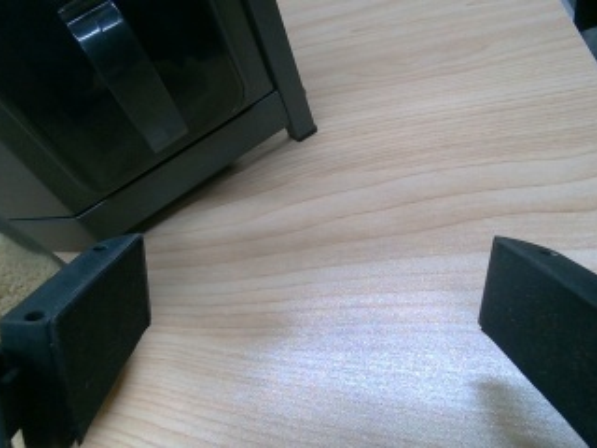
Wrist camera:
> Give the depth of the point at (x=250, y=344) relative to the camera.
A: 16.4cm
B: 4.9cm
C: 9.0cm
A
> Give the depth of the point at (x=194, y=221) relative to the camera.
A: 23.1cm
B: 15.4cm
A
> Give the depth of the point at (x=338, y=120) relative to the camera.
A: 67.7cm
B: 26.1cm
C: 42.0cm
B
